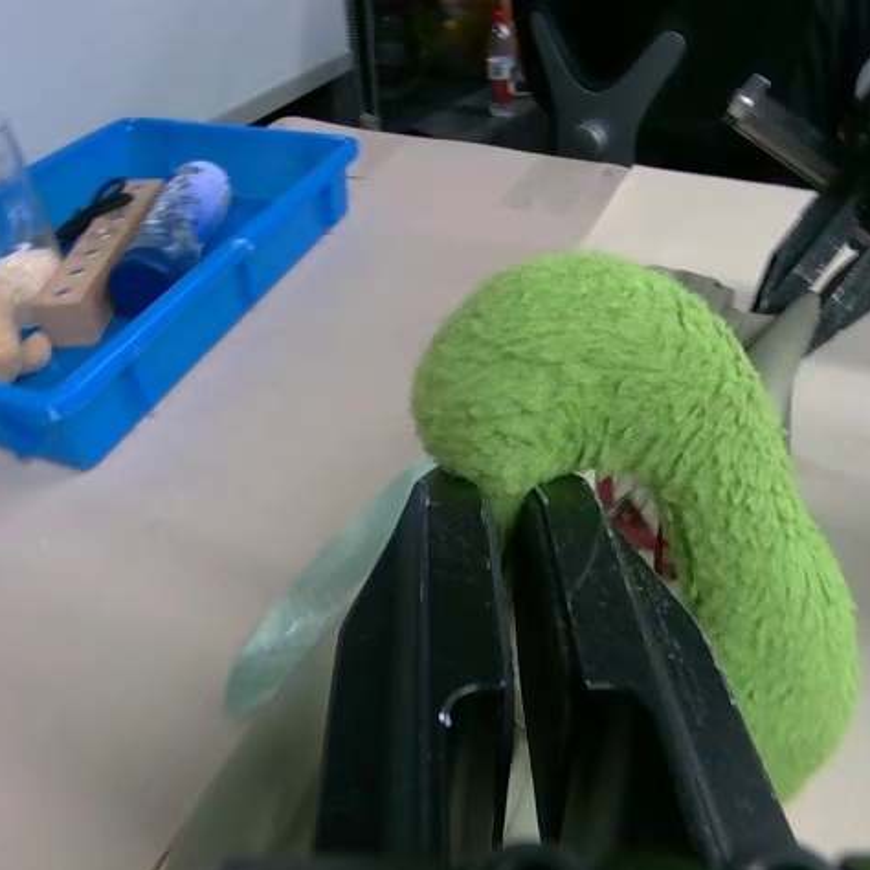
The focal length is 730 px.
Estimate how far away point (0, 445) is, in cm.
40.2
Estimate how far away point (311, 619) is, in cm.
31.5
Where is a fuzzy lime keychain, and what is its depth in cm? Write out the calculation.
Location: (654, 424)
Edges: (474, 292), (857, 659)
Apparent size = sqrt((857 - 474)^2 + (659 - 292)^2) = 530 px
Real size ≈ 7.0 cm
Depth = focal length * real size / apparent size = 730 * 7.0 / 530 = 9.6 cm
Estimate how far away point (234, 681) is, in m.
0.298
